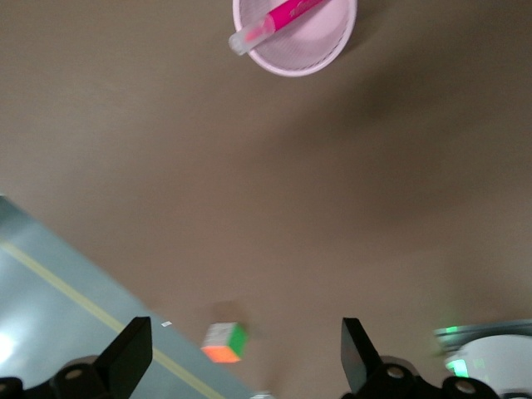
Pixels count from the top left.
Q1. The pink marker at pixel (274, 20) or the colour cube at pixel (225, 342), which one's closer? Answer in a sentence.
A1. The nearer one is the pink marker.

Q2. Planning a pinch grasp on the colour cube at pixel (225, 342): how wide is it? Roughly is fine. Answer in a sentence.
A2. That'd be about 9 centimeters.

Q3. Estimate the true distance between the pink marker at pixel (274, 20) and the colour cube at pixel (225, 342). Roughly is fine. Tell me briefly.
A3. ~60 centimeters

